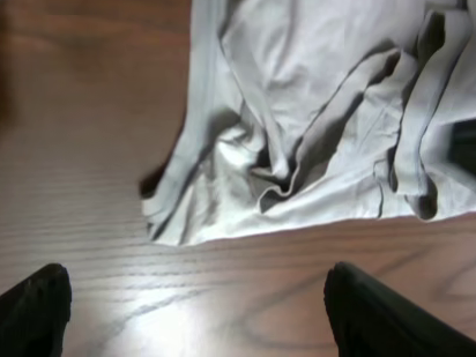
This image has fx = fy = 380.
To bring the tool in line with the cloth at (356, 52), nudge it right.
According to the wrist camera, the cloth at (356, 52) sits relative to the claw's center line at 0.5 inches up.
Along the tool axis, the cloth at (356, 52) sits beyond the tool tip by 8.4 inches.
